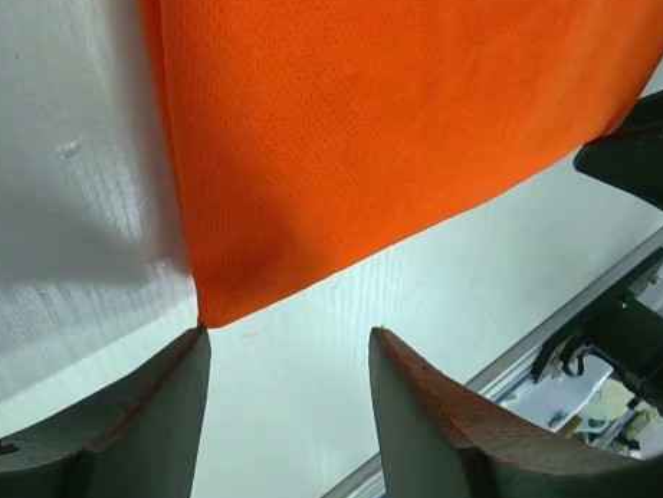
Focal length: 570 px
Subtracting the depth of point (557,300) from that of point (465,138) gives -0.291 metres.
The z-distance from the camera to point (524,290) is 0.374 metres.
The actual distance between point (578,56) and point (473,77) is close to 0.051 metres.
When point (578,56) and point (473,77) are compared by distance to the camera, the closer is point (473,77).
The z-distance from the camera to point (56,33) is 0.088 metres.
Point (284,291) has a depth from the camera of 0.157 metres.
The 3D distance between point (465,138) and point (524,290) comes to 0.232 metres.
